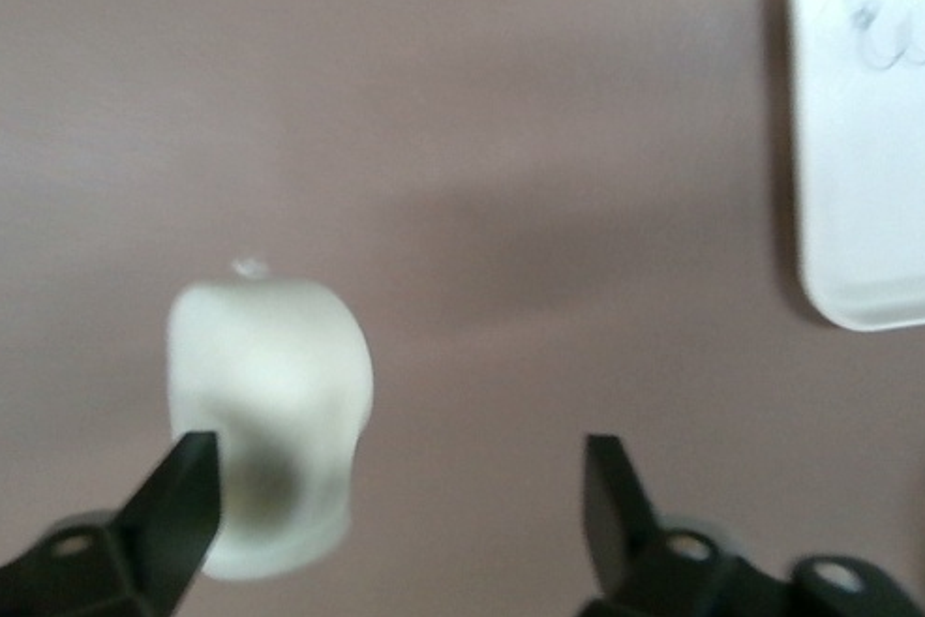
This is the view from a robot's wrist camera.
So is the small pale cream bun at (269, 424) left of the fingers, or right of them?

left

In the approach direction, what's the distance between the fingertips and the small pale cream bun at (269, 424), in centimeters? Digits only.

1.4

